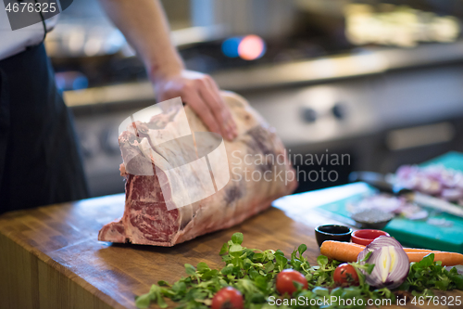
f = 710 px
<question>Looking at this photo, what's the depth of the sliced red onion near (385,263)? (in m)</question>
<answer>About 1.01 metres from the camera.</answer>
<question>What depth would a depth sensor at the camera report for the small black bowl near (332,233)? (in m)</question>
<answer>1.19 metres, roughly.</answer>
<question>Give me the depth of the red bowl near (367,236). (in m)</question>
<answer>About 1.16 metres from the camera.</answer>
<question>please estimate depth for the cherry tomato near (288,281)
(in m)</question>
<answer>Roughly 0.99 metres from the viewpoint.</answer>
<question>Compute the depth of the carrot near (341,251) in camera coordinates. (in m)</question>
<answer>About 1.09 metres from the camera.</answer>
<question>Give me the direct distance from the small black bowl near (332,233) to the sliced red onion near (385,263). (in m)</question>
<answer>0.19 metres or so.</answer>
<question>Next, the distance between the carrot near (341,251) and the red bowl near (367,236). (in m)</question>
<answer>~0.09 metres</answer>
